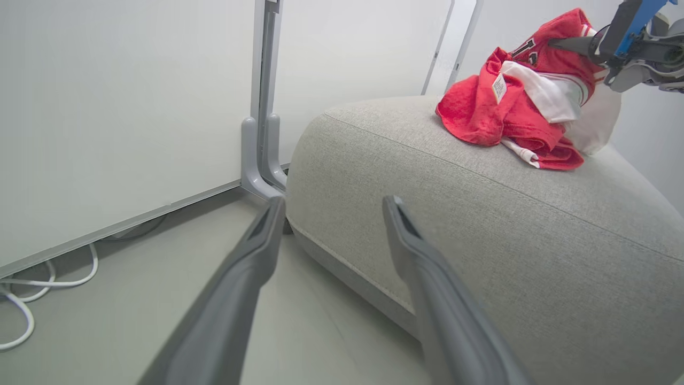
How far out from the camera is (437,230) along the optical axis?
31.6 centimetres

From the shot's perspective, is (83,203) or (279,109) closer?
(83,203)

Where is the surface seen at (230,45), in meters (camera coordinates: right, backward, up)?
(-0.217, -0.498, 0.272)

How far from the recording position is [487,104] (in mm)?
332

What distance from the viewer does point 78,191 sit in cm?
39.1

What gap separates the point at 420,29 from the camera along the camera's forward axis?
43.10 inches

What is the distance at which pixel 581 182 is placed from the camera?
28.4cm

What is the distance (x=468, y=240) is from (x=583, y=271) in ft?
0.346

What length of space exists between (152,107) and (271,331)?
427mm

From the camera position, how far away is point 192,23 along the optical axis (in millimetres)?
427

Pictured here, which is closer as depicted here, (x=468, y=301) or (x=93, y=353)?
(x=468, y=301)

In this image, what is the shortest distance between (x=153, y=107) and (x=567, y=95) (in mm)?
615

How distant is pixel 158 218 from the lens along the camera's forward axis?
1.941 ft

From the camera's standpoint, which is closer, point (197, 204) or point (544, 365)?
point (544, 365)

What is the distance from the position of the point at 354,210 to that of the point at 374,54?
72.5 cm

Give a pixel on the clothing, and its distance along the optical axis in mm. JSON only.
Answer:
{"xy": [497, 112], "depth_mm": 322}

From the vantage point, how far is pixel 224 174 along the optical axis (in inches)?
24.52

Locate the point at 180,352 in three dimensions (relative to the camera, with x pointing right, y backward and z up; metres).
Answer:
(-0.033, -0.051, -0.034)
